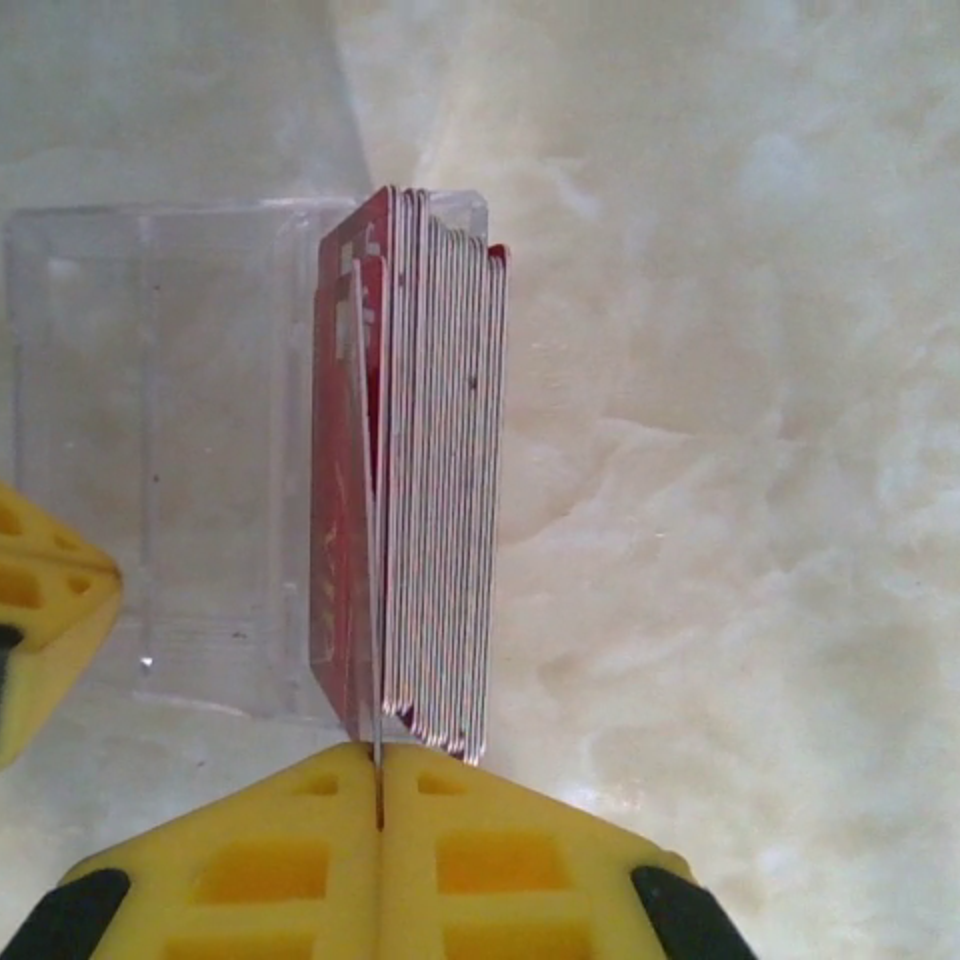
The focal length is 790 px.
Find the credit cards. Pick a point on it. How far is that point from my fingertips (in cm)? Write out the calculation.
Where the fingertips would meet: pixel (373, 785), depth ≈ 9.3 cm
Credit cards: pixel (439, 461), depth ≈ 12.7 cm
Forward = object depth - fingertip depth = 12.7 - 9.3 = 3.4 cm
Right of the fingertips ≈ 1.1 cm
Down from the fingertips ≈ -4.0 cm
Total distance = √(forward² + right² + down²) = √(3.4² + 1.1² + (-4.0)²) = 5.4 cm
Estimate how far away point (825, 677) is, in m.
0.205
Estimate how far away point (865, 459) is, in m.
0.198
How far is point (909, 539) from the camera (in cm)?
19.9
